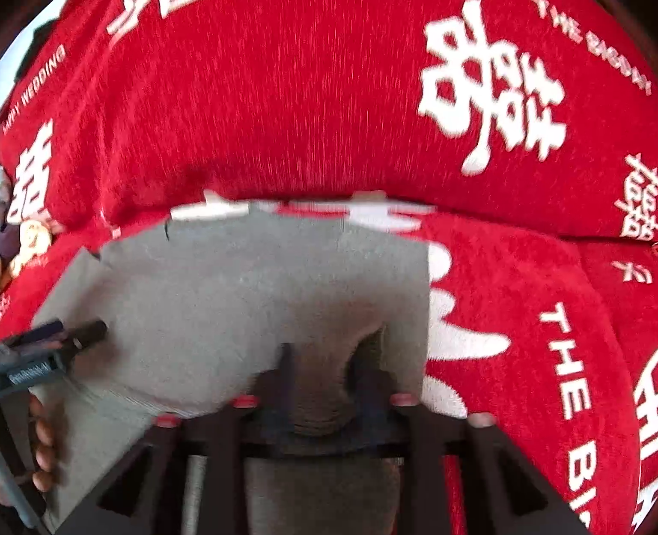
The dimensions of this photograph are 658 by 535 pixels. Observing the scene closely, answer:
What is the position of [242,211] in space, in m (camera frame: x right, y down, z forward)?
(-0.102, -0.068, 0.297)

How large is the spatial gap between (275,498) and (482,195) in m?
0.303

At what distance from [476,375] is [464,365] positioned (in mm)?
11

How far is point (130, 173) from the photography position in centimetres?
25.8

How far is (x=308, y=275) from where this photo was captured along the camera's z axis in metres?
0.192

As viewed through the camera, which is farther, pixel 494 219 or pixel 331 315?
pixel 494 219

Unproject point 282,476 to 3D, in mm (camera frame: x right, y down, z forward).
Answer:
(-22, 99, 95)

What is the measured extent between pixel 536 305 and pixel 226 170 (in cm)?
32.4

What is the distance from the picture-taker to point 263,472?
97mm

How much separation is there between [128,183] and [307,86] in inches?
10.45

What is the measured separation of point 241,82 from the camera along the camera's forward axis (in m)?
0.201

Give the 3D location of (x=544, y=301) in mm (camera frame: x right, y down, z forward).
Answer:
(188, 26, 171)

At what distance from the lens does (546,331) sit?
0.150 m

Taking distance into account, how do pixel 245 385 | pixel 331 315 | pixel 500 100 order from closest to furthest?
pixel 245 385
pixel 331 315
pixel 500 100

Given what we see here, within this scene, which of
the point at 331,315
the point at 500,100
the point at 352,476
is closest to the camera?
the point at 352,476

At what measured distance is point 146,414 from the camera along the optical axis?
0.110m

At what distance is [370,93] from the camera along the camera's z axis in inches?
7.67

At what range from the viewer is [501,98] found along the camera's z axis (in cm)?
17.8

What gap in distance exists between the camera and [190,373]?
13.1 cm

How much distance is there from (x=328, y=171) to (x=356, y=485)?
9.63 inches

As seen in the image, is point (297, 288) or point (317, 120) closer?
point (297, 288)

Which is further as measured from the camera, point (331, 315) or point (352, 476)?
point (331, 315)

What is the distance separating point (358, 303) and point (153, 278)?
0.192m
